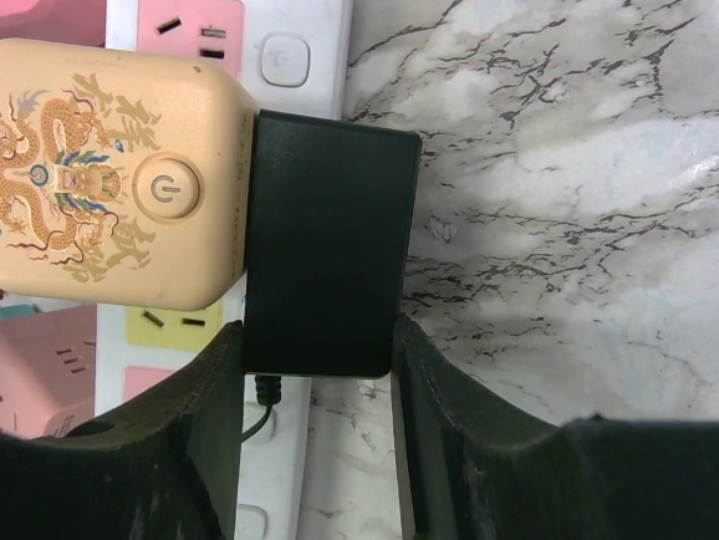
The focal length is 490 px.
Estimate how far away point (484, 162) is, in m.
0.162
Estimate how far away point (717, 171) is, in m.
0.133
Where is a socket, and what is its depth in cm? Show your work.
Position in the image: (187, 25)
Opposite edges: (138, 27), (243, 39)
Apparent span = sqrt((243 - 138)^2 + (39 - 27)^2) = 106 px
Actual span ≈ 3.4 cm
Distance from the camera = focal length * actual span / apparent span = 490 * 3.4 / 106 = 15.7 cm
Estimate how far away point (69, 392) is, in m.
0.209
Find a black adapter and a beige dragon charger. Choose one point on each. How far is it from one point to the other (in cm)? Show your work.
Black adapter: pixel (333, 183), depth ≈ 12.8 cm
Beige dragon charger: pixel (115, 152), depth ≈ 10.6 cm
Gap across the image ≈ 4.7 cm
Depth gap = 12.8 - 10.6 = 2.2 cm
Straight-line distance = sqrt(gap across the image^2 + depth gap^2) = sqrt(4.7^2 + 2.2^2) = 5.2 cm
